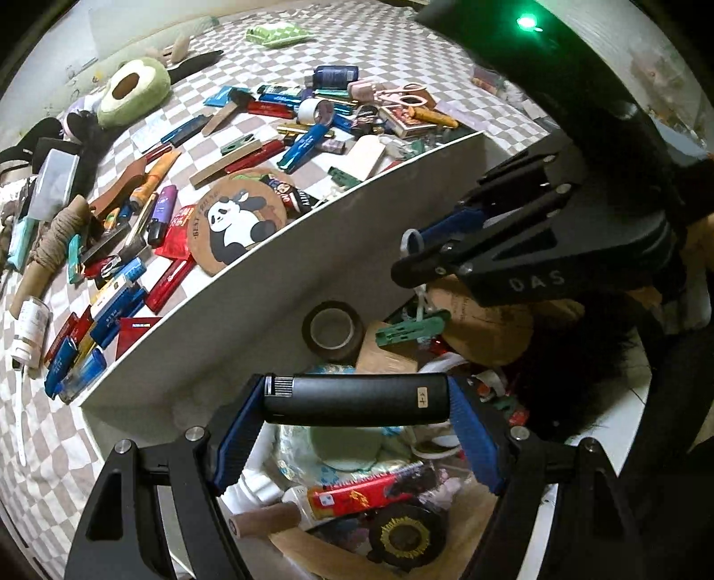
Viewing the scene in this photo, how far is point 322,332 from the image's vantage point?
190 mm

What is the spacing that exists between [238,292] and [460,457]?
169mm

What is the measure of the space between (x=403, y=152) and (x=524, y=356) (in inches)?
11.09

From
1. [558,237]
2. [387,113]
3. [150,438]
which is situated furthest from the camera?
[387,113]

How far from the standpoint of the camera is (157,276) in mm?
229

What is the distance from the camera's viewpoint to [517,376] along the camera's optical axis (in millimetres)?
180

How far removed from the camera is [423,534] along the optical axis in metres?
0.12

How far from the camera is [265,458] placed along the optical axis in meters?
0.14

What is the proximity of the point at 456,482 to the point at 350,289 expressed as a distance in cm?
16.8

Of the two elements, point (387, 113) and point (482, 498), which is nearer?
point (482, 498)

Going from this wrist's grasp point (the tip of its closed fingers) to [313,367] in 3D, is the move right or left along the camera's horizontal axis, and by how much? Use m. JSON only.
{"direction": "left", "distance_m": 0.028}

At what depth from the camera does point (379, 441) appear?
0.16 m

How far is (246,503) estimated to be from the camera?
0.13 metres

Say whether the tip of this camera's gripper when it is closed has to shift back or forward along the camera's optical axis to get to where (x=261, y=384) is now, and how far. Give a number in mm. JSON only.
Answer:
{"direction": "back", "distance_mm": 26}

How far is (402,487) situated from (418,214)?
0.21 meters

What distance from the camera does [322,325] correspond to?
0.628 ft

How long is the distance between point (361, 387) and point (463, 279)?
2.29 inches

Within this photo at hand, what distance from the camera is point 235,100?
0.31 m

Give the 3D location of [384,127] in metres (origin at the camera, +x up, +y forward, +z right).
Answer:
(0.251, 0.326, 0.043)

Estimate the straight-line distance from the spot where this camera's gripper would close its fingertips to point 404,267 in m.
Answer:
0.07

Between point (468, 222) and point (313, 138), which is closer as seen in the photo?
point (468, 222)

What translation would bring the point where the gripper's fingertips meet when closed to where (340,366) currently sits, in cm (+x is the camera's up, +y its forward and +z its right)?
(-0.7, 5.6, -0.9)

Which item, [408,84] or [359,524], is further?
[408,84]

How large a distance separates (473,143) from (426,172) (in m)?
0.05

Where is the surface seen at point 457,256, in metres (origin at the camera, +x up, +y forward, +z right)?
(0.022, 0.113, 0.045)

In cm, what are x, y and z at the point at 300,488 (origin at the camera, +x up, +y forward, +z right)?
(-11.8, 14.8, -3.5)

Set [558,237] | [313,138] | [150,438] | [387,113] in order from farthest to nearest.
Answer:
[387,113] → [313,138] → [150,438] → [558,237]
